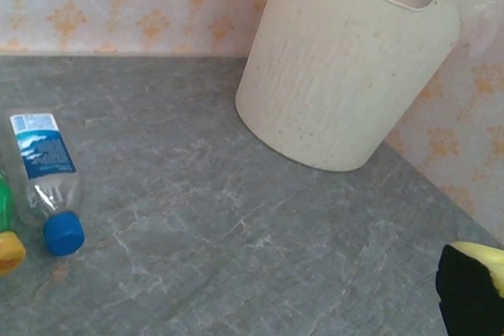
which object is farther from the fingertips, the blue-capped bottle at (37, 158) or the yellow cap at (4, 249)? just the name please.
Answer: The blue-capped bottle.
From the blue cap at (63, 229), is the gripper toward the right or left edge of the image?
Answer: Right.
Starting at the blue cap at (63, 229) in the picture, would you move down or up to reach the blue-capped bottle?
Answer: Up.
